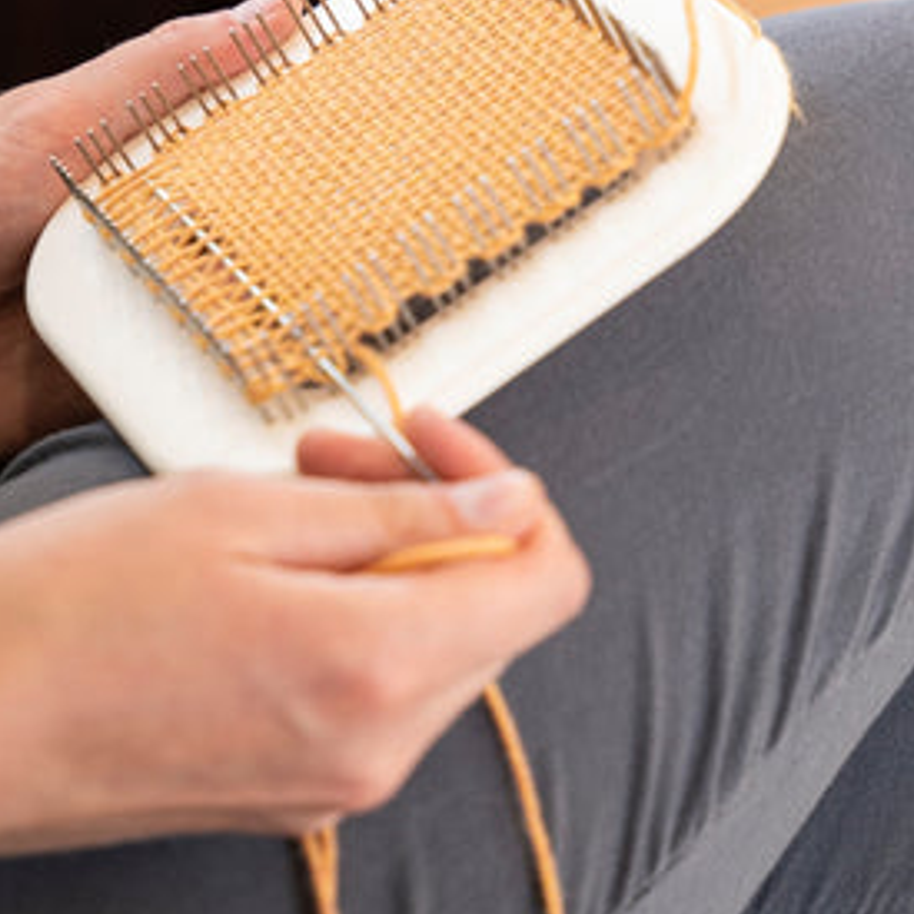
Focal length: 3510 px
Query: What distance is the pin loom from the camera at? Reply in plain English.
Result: Its depth is about 749 mm.
